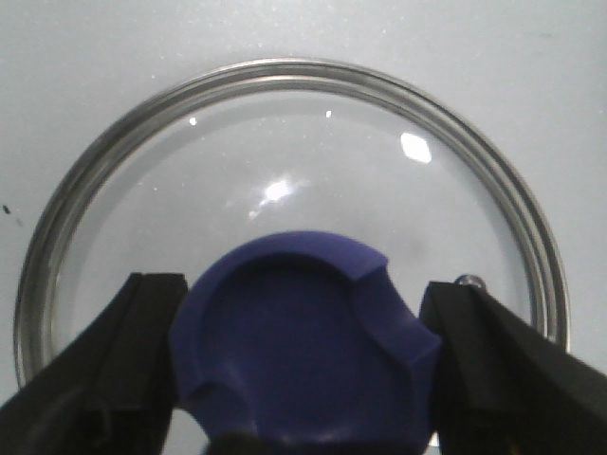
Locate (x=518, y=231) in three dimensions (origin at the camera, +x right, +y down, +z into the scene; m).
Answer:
(0.076, 0.009, 0.165)

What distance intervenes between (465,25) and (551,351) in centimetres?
13.0

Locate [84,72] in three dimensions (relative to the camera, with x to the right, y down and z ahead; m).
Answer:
(-0.078, -0.048, 0.168)

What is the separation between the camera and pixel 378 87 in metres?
0.166

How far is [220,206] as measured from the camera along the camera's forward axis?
0.547 ft

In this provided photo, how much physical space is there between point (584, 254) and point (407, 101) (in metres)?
0.084

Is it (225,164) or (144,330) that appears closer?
(144,330)

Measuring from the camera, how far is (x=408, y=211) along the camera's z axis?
16.7 centimetres

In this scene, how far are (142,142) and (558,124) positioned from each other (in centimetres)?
14.9

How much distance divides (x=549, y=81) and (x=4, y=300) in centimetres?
20.9

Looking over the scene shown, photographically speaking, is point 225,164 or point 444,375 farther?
point 225,164

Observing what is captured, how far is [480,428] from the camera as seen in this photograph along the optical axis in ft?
0.254

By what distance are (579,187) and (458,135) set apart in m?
0.049

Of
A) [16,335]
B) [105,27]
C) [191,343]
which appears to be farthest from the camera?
[105,27]

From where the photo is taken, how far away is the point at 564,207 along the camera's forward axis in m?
0.168

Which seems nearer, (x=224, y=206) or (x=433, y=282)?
(x=433, y=282)

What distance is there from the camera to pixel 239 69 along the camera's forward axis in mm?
164

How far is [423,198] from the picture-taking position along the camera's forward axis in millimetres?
168

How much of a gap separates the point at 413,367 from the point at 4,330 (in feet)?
0.482

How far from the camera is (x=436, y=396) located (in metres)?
0.089

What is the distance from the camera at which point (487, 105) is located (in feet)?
0.553

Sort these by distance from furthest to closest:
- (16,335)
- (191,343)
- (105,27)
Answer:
(105,27) > (16,335) > (191,343)

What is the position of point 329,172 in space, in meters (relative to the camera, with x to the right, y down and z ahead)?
(0.009, -0.012, 0.168)
